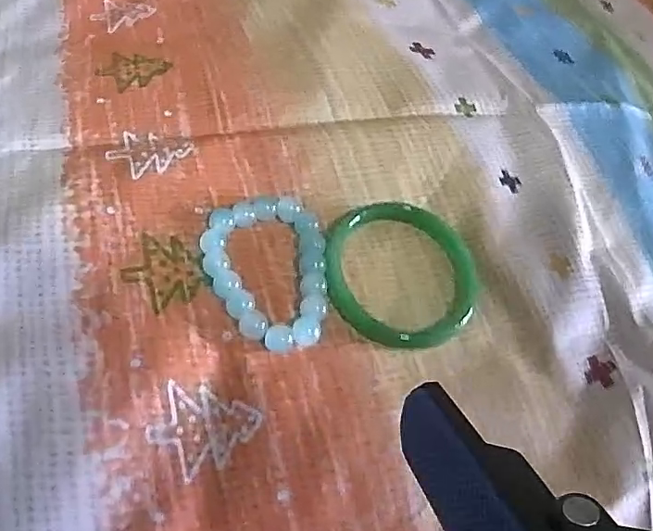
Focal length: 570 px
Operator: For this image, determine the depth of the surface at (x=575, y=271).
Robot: 0.283 m.
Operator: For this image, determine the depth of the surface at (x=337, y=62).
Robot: 0.330 m.
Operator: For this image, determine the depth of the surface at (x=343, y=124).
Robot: 0.299 m.
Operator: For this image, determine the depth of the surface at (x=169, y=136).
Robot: 0.267 m.
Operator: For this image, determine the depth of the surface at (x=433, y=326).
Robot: 0.244 m.
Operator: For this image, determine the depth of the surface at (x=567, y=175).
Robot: 0.323 m.
